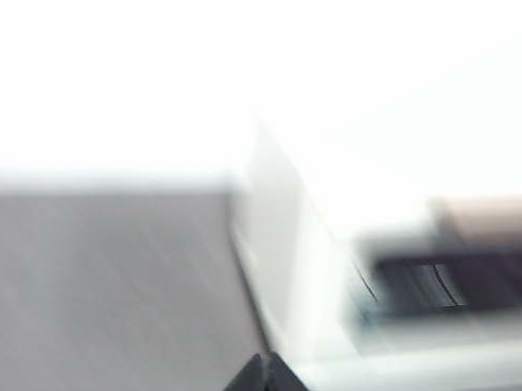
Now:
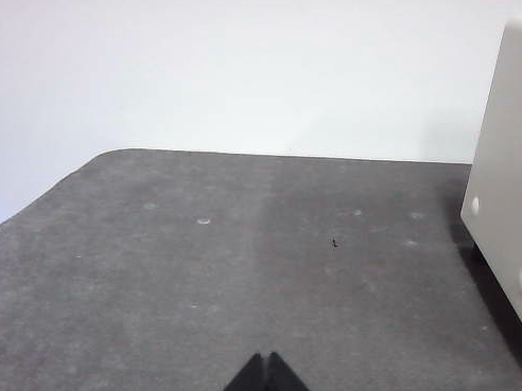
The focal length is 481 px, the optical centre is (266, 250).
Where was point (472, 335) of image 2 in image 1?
hidden
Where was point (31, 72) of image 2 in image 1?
out of view
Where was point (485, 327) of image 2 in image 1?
hidden
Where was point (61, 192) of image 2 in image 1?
out of view
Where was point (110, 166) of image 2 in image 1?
out of view
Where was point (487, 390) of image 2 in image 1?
out of view
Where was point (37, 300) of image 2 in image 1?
out of view
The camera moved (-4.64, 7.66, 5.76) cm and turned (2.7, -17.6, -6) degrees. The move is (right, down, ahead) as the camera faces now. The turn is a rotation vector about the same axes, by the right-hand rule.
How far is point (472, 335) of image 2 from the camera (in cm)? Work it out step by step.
In image 1: hidden, so can't triangulate
Depth ≈ 36.1 cm
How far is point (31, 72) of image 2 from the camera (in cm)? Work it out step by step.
In image 1: out of view, so can't triangulate
Depth ≈ 70.4 cm
